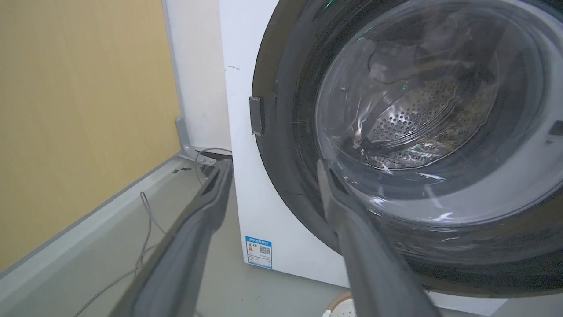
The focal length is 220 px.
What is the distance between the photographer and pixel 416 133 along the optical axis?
0.367m

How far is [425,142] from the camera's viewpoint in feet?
1.211

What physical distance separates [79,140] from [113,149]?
0.386 feet

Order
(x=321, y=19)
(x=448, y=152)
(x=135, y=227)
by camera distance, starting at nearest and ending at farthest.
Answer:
(x=321, y=19) < (x=448, y=152) < (x=135, y=227)

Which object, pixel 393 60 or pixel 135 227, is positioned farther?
pixel 135 227

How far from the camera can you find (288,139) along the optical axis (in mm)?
356

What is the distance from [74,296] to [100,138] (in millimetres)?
463

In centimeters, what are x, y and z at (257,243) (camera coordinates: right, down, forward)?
(-5.6, 22.5, 53.7)

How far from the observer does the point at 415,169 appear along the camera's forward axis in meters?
0.388

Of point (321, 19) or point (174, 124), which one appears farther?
point (174, 124)

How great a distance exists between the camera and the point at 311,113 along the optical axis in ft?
1.140

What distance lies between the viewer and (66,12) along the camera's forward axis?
1.776 feet

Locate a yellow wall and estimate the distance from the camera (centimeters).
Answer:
(88, 109), 65.0 centimeters

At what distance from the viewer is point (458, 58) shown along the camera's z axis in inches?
11.79

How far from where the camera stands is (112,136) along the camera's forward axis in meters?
0.740

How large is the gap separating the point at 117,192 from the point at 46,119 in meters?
0.341

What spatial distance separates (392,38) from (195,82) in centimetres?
87.3

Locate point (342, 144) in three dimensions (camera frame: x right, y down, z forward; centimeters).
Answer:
(11.4, -1.5, 39.1)
